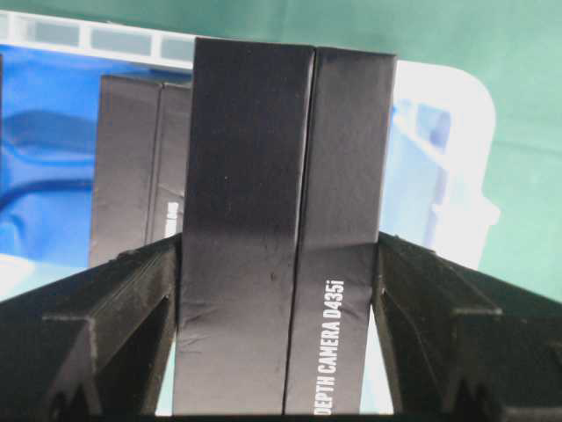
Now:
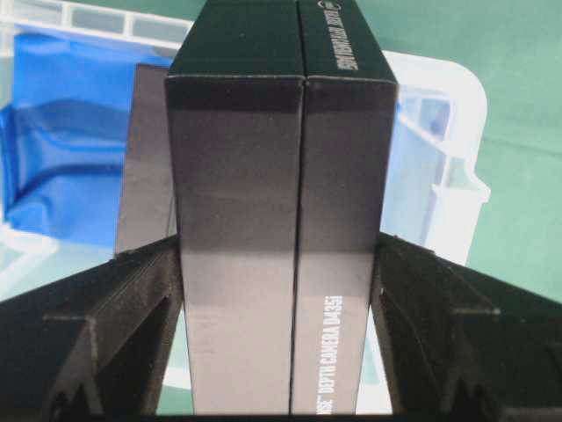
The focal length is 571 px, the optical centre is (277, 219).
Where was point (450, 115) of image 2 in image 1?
[450, 128]
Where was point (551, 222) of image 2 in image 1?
[558, 229]
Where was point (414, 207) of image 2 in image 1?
[413, 225]
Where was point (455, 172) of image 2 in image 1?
[457, 194]
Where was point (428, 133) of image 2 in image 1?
[427, 143]
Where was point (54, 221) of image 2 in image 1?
[25, 242]
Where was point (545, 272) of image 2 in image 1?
[553, 281]
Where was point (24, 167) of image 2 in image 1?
out of view
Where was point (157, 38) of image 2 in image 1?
[116, 50]
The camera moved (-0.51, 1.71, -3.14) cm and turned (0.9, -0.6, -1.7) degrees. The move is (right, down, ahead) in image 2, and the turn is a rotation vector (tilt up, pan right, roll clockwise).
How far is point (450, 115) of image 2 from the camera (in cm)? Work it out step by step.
Match in image 1: (450, 128)
Lens distortion: small
With the camera's turn undone = (450, 128) rotated by (-0.9, 0.6, 1.7) degrees = (459, 142)
Shift in y = 142 - 115 = 27 px
Pixels from centre = 142 - 219 = -77 px
Depth = (focal length * move down - pixels from centre * move ahead) / shift = (571 * 1.71 - (-77) * (-3.14)) / 27 = (976.41 - 241.78) / 27 = 734.63 / 27 = 27.2 cm
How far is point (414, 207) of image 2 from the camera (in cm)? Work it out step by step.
Match in image 1: (413, 225)
Lens distortion: small
With the camera's turn undone = (413, 225) rotated by (-0.9, 0.6, 1.7) degrees = (419, 238)
Shift in y = 238 - 207 = 31 px
Pixels from centre = 238 - 219 = 19 px
Depth = (focal length * move down - pixels from centre * move ahead) / shift = (571 * 1.71 - 19 * (-3.14)) / 31 = (976.41 - (-59.66)) / 31 = 1036.07 / 31 = 33.4 cm
